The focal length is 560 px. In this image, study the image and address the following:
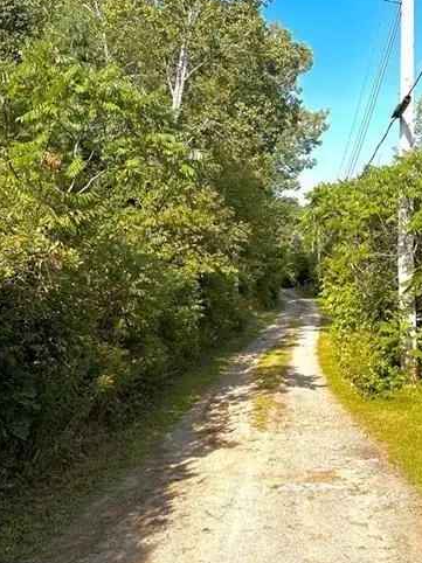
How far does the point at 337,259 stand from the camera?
12738 mm

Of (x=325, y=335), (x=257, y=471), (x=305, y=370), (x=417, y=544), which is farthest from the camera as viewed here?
(x=325, y=335)

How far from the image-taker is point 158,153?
8177 mm

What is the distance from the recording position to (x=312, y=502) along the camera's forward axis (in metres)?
5.60

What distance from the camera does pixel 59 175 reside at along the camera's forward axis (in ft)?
24.7

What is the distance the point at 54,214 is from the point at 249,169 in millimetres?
14395

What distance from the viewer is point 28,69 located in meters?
6.92

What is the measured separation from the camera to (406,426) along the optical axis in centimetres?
782

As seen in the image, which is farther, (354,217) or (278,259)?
(278,259)

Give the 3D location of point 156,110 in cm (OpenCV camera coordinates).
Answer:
(-78, -244, 784)

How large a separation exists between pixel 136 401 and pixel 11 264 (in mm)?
4740

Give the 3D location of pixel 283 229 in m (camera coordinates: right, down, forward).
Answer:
(4.71, -3.39, 35.87)

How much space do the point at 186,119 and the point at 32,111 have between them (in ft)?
34.2

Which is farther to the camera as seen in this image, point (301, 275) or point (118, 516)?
point (301, 275)

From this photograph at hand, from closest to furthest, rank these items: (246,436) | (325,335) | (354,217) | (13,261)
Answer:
(13,261) → (246,436) → (354,217) → (325,335)

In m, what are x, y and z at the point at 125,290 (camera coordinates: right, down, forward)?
(-1.31, 0.11, 8.87)

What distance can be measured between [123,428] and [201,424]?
1184 mm

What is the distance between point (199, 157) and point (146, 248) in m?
3.04

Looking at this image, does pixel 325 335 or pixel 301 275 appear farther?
pixel 301 275

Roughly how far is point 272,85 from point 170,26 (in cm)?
660

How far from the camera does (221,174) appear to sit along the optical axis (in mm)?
18892

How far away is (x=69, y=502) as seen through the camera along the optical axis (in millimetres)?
5965

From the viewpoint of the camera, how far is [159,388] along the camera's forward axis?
36.1ft
